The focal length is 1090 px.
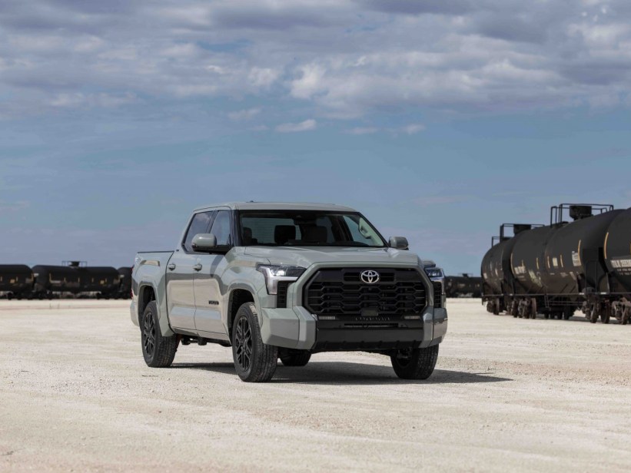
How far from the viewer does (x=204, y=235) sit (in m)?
13.6

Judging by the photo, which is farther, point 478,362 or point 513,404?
point 478,362

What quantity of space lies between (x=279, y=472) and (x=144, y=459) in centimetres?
111

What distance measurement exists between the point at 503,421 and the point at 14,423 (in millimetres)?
4395

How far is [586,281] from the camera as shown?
38036 mm

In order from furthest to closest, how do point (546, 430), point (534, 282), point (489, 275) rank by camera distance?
point (489, 275) > point (534, 282) > point (546, 430)

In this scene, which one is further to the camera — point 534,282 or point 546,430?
point 534,282

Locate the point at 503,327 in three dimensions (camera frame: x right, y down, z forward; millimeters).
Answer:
(6029, 2929, 35108)

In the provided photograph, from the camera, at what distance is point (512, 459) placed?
7754 millimetres

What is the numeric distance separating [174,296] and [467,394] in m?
5.01

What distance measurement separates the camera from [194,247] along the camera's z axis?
45.3 ft

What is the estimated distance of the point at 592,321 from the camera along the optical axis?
128 ft

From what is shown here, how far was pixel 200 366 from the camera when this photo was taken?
16.7m

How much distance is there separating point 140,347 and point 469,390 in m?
10.5

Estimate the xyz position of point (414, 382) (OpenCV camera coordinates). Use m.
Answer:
(1.25, 1.85, 13.81)

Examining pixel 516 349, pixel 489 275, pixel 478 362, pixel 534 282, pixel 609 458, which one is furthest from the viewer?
pixel 489 275

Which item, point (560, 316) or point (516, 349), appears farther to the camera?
point (560, 316)

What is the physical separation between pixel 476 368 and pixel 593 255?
73.2 feet

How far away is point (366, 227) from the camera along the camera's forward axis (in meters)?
14.8

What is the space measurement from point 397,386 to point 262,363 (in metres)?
1.67

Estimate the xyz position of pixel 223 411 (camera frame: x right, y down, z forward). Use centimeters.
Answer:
(-89, 170, 1057)

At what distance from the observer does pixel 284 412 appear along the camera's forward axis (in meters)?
10.5

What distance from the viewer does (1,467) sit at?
24.5 feet
